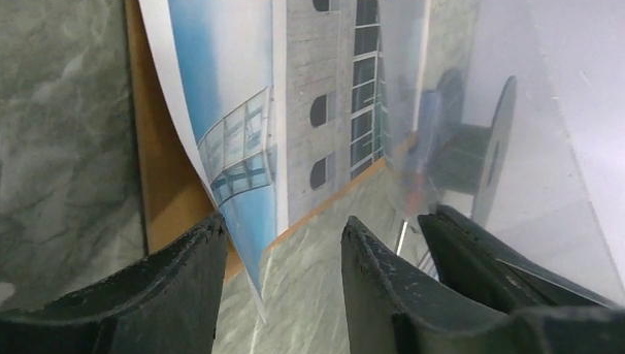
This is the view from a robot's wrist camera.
From the lens, pixel (245, 351) is about 24.3 cm away.
Pixel (129, 46) is at a depth of 13.5 cm.
Pixel (109, 153) appears at a camera distance of 13.9 cm.
Pixel (20, 184) is at a depth of 11.7 cm.
Along the camera's viewing axis, pixel (96, 153) is 13.5 cm out.
The scene depth at pixel (114, 158) is 14.1 cm.
Pixel (15, 267) is at a depth of 12.1 cm.
